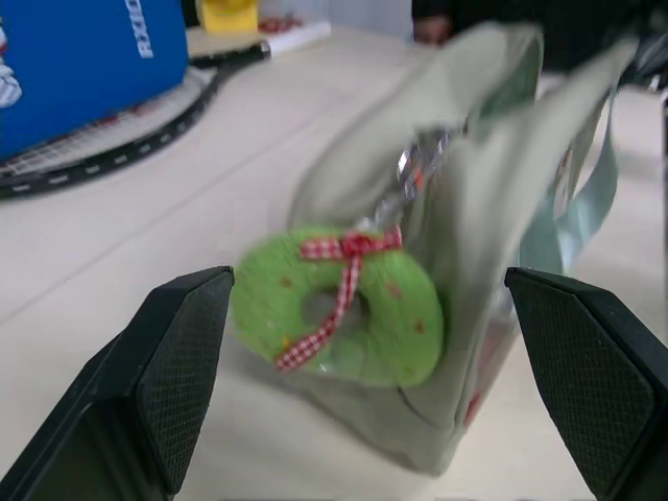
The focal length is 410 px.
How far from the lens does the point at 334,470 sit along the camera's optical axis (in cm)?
20.7

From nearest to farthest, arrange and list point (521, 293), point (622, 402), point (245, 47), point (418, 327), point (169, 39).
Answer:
1. point (622, 402)
2. point (521, 293)
3. point (418, 327)
4. point (169, 39)
5. point (245, 47)

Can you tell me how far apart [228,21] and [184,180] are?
0.507 m

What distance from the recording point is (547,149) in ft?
0.438

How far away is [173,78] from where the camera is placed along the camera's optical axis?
0.508 m

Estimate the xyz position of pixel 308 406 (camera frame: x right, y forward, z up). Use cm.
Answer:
(-1.5, 23.1, -8.7)

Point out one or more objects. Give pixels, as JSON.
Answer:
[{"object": "green plush keychain", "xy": [335, 306]}]

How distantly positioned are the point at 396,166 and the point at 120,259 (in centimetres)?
25.0

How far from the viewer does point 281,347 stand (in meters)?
0.157

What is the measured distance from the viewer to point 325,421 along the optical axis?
8.89 inches

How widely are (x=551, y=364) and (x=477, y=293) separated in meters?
0.041

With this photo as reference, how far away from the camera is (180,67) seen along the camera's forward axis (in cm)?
51.0

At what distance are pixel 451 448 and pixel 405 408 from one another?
0.139ft

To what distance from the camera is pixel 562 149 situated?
0.449ft

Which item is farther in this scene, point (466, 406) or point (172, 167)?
point (172, 167)

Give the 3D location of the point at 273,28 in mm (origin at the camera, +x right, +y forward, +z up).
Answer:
(-117, 787, 431)

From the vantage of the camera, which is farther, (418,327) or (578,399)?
(418,327)

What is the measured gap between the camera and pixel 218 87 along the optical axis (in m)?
0.550
